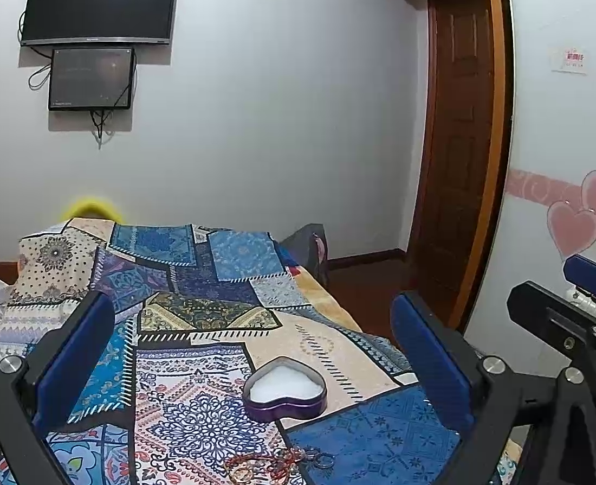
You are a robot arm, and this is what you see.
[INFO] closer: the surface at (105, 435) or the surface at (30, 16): surface at (105, 435)
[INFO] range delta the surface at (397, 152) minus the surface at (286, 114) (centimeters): 48.8
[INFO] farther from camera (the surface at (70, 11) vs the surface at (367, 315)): surface at (367, 315)
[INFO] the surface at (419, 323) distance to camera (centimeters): 10.0
